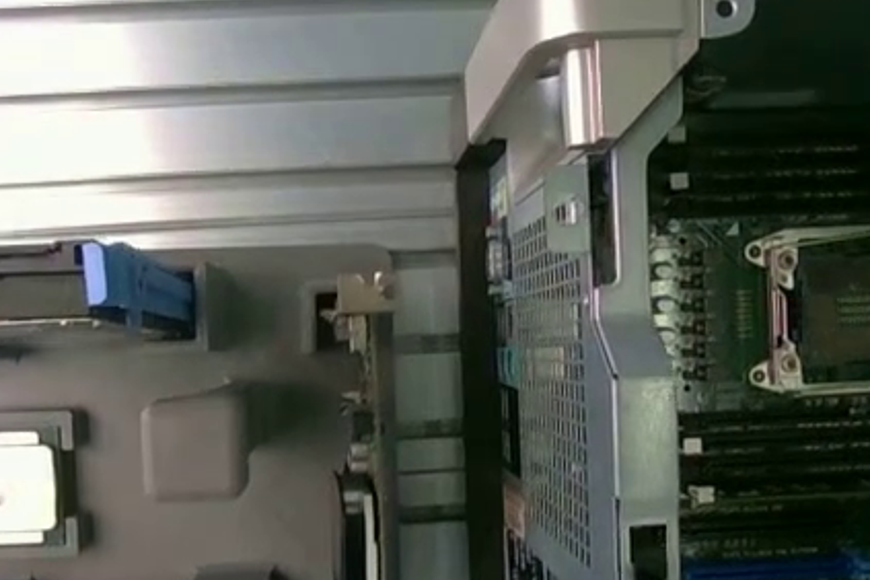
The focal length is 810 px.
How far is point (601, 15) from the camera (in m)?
0.206
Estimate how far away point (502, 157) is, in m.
0.332
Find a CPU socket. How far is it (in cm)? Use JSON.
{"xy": [866, 301], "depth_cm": 36.2}
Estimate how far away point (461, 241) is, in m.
0.359
